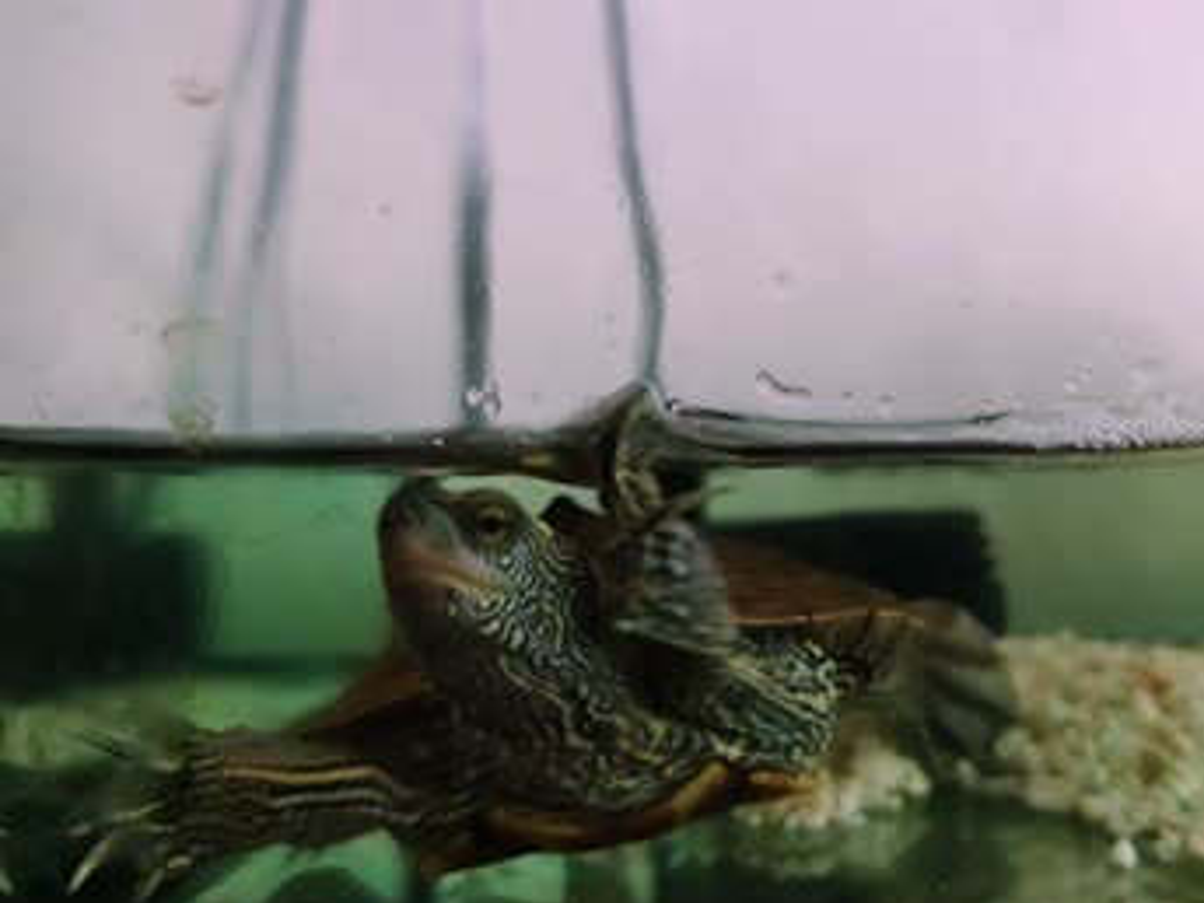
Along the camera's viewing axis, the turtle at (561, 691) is 56.2 centimetres out.
